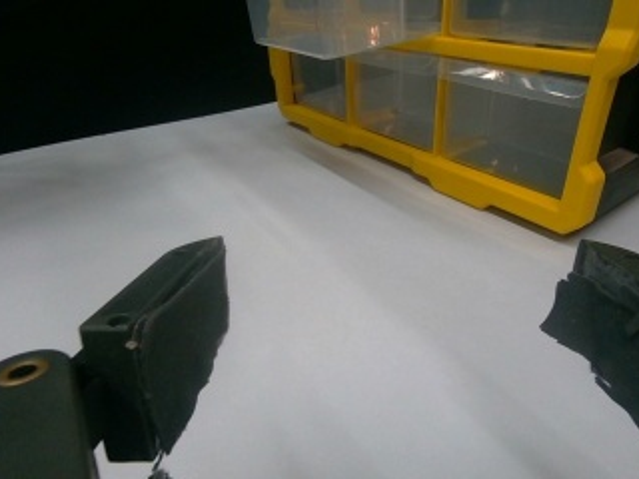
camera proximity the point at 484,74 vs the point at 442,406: the point at 442,406
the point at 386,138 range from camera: 41.0 centimeters
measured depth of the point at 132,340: 6.6 centimeters
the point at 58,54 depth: 69.1 centimeters
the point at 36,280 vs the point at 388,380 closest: the point at 388,380
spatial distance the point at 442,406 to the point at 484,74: 22.1 centimeters
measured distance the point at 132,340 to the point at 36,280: 28.7 centimeters
